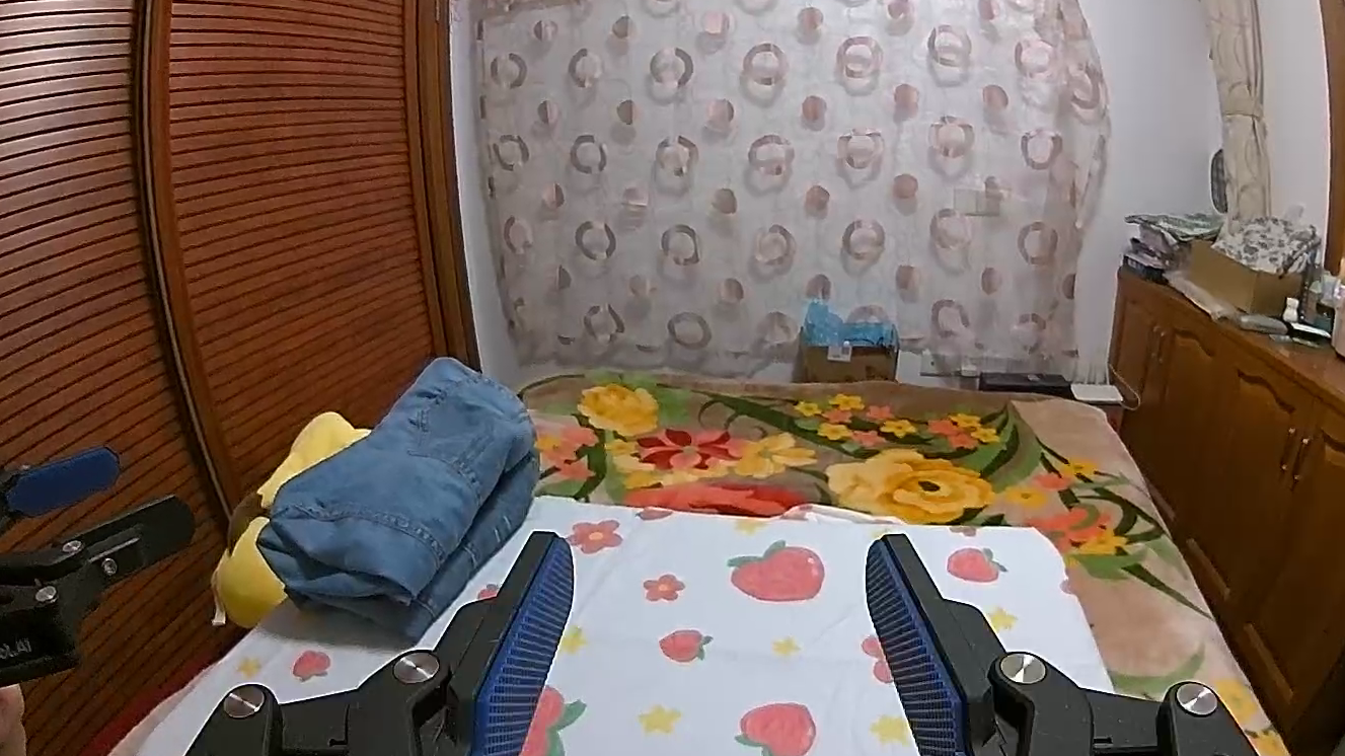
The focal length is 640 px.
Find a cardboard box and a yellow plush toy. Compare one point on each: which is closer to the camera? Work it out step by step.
Cardboard box: at (873, 362), depth ≈ 199.0 cm
Yellow plush toy: at (247, 591), depth ≈ 57.2 cm
Comparison: 57.2 < 199.0
Closer: yellow plush toy
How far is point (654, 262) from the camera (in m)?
2.233
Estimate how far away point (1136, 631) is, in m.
0.681
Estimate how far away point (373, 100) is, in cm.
106.7
